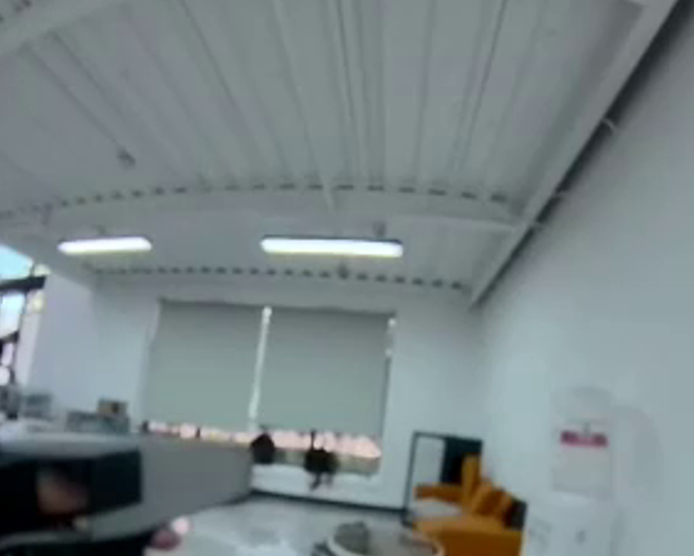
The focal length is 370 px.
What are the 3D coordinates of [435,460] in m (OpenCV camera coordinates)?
(0.951, 1.876, 3.461)

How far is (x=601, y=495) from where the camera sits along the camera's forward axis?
1.099 meters

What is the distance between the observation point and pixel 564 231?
7.622 feet

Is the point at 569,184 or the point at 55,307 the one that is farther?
the point at 55,307

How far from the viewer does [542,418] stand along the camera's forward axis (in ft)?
6.896

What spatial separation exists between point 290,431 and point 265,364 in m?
0.916

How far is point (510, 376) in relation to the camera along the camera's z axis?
2941 mm

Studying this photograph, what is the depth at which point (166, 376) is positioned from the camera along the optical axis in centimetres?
468.6

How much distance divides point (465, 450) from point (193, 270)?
13.800 ft

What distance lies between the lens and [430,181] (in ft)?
9.298

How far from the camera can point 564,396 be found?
4.511ft

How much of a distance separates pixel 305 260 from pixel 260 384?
5.370 feet

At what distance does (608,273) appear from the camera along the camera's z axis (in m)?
1.651

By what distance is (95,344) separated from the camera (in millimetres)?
4979

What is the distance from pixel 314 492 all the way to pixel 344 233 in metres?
2.986

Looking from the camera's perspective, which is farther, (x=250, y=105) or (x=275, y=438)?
(x=275, y=438)

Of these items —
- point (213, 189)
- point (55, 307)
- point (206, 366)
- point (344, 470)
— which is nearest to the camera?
point (213, 189)

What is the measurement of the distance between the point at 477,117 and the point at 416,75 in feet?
1.478

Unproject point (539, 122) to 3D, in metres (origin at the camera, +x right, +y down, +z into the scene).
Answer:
(1.096, -0.968, 2.086)

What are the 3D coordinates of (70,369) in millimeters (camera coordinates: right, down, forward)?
(-4301, 1135, 4893)

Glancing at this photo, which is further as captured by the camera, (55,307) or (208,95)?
(55,307)

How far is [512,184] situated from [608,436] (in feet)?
6.406

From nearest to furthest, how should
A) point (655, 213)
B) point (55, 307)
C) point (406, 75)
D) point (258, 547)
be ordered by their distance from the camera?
point (655, 213) < point (406, 75) < point (258, 547) < point (55, 307)
